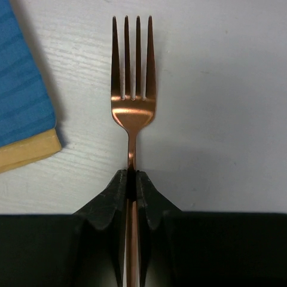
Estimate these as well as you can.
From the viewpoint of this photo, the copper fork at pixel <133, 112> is 13.5 centimeters away.
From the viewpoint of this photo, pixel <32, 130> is 13.7 centimeters away.
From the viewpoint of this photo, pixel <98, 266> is 5.9 centimeters away.
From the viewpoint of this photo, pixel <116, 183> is 11.6 centimeters away.
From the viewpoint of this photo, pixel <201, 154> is 14.7 centimeters away.
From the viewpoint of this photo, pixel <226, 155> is 14.7 centimeters away.
